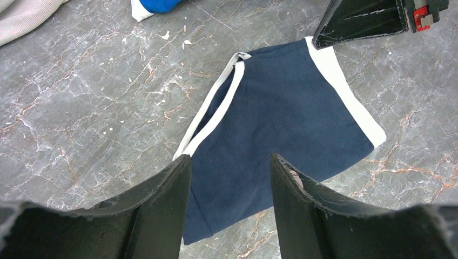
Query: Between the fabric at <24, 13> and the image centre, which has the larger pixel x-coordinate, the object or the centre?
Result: The centre
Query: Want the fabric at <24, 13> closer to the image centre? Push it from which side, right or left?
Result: Left
